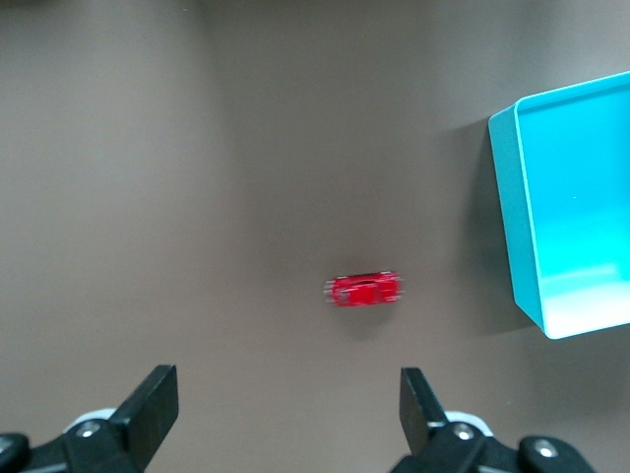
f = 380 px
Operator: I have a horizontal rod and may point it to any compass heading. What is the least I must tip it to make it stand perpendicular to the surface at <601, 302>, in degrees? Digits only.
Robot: 0
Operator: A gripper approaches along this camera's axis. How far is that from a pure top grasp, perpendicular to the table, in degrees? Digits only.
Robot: 10
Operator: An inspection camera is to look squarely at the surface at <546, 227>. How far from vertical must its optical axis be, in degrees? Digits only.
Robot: 1
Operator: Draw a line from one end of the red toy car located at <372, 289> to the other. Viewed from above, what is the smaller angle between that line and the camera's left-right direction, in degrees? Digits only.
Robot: 6
